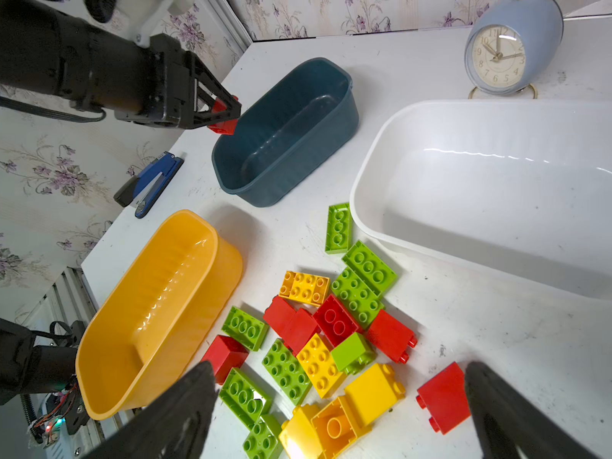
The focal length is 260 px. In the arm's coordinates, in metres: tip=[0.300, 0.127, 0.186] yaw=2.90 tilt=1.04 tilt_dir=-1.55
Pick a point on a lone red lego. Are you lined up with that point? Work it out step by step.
Lone red lego: pixel (440, 397)
Spot straight below the gripper: (412, 378)
Error right in the picture ≈ 0.024 m
Error up in the picture ≈ -0.013 m
Picture right, in the arm's axes = (cos(yaw), sin(yaw)) = (cos(2.90), sin(2.90)) = (-0.971, 0.239)
Picture up, in the arm's axes = (-sin(yaw), cos(yaw)) = (-0.239, -0.971)
Move = error right × picture right + error up × picture up = 0.024 × (-0.971, 0.239) + (-0.013) × (-0.239, -0.971) = (-0.020, 0.018) m
New position = tip + move = (0.300, 0.127) + (-0.020, 0.018) = (0.280, 0.145) m
Distance to move = √((-0.020)² + 0.018²) = 0.027 m
Lined up (within 0.02 m)? 0.027 ≥ 0.02, so no
